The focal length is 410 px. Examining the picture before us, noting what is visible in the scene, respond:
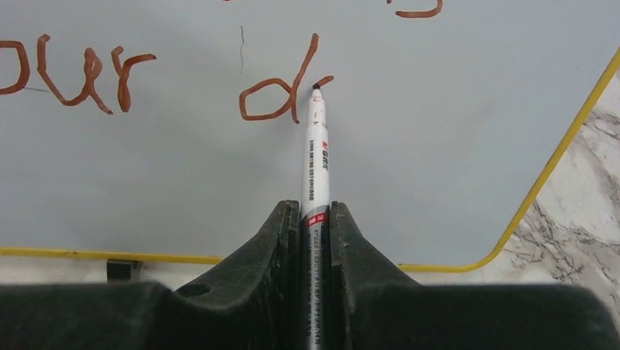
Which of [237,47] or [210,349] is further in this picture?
[237,47]

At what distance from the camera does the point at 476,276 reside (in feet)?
1.071

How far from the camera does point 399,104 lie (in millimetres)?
204

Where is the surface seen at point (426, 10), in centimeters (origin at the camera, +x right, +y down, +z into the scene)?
(5.1, -7.2, 17.6)

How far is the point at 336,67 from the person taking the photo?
0.620 feet

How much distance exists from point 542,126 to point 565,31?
0.177ft

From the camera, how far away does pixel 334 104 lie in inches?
7.89

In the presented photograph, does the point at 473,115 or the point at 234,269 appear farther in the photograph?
the point at 473,115

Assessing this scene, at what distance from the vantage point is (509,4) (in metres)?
0.177

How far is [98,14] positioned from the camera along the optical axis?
0.166m

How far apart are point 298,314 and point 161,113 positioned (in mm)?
126

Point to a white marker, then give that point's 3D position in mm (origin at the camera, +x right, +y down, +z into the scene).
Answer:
[316, 166], at (3, -3, 152)

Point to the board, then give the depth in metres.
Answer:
(457, 118), 0.212 metres

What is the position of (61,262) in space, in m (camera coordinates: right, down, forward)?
(-0.153, 0.054, 0.261)

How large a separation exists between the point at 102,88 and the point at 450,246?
0.737 ft

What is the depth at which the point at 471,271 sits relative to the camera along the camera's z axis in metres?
0.294

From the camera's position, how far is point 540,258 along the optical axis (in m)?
0.346

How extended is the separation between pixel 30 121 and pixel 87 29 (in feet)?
0.182
